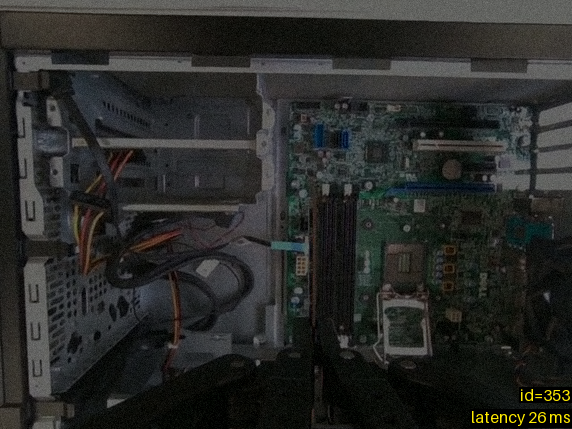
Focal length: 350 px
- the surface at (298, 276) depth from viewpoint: 357 millimeters
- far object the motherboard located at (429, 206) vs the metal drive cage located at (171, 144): the motherboard
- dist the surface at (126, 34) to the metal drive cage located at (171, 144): 61 millimeters
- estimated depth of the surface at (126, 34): 184 millimeters
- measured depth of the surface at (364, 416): 77 millimeters
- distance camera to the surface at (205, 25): 183 millimeters
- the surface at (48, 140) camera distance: 202 millimeters
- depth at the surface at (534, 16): 186 millimeters
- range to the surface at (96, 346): 279 millimeters
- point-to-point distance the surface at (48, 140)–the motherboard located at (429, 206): 321 millimeters
